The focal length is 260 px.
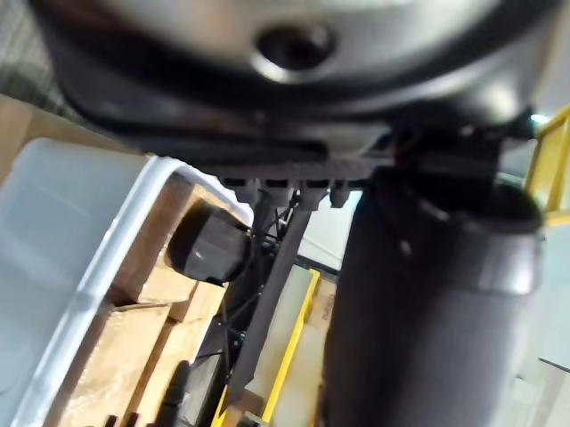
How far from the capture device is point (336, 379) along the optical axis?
0.072m

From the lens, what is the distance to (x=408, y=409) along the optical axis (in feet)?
0.186

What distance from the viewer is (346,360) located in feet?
0.225

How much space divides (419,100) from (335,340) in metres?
0.060

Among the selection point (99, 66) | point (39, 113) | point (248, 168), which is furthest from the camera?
point (39, 113)

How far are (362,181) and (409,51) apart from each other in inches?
2.42

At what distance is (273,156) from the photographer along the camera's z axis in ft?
0.213

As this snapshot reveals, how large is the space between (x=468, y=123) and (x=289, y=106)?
1.39 inches

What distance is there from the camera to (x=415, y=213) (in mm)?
51

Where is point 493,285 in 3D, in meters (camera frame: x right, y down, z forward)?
(0.034, 0.010, 0.046)

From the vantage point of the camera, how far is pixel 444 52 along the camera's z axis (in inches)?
1.69

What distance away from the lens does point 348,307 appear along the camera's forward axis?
67 millimetres

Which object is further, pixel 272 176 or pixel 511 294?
pixel 272 176

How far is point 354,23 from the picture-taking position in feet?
0.135

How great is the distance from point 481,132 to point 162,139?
6.7 cm

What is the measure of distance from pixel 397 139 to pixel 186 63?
0.043 metres

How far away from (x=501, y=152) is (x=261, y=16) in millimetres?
51

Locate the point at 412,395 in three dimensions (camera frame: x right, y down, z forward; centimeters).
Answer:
(2.4, 3.5, 5.5)

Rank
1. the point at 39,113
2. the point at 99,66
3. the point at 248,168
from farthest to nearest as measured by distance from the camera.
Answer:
the point at 39,113 → the point at 248,168 → the point at 99,66

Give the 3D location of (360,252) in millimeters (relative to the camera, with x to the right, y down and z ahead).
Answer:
(15, 6, 63)

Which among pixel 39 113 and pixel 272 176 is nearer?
pixel 272 176

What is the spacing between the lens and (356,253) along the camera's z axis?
6.4 centimetres
